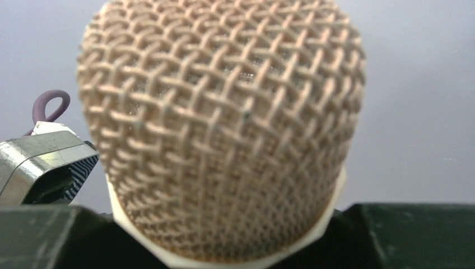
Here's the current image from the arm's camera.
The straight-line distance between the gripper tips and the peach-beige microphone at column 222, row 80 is 10.4 cm.
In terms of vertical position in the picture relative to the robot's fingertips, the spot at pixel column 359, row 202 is further down.
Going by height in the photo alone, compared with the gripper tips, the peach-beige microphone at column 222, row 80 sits higher.
